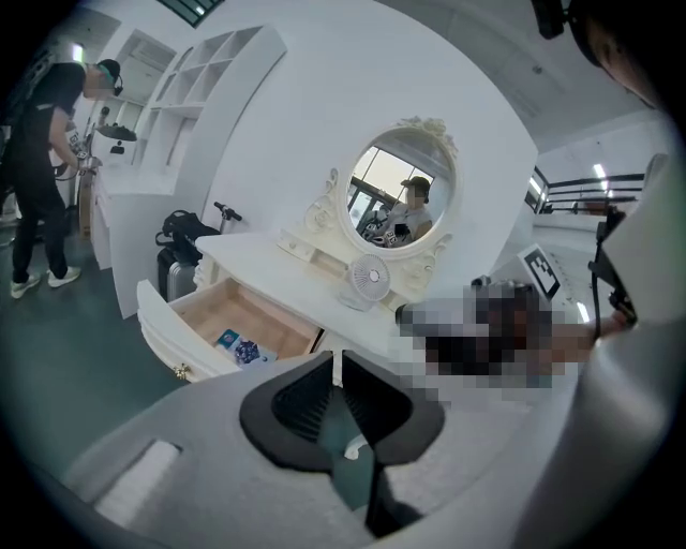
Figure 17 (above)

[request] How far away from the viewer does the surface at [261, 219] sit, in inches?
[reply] 31.1
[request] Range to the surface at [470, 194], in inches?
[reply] 23.9
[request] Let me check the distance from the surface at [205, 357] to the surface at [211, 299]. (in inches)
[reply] 9.3
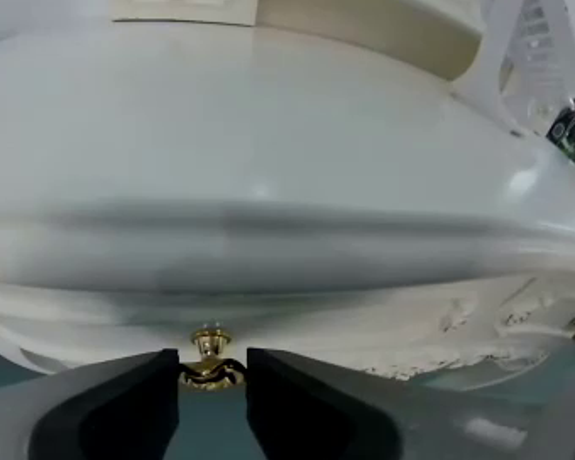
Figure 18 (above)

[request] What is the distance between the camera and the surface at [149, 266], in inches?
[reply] 3.3
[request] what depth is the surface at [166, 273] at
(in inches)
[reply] 3.4
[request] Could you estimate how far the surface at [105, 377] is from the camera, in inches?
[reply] 2.2
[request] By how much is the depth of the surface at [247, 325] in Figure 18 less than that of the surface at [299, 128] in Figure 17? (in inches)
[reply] 21.2
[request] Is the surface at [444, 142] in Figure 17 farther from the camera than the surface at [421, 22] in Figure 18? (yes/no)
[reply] Yes
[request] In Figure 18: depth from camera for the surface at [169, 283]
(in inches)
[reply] 3.4
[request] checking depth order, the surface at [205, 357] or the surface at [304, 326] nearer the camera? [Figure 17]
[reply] surface at [205, 357]
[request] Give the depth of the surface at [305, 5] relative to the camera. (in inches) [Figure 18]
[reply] 10.7
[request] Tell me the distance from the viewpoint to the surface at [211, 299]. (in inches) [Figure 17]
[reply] 14.8
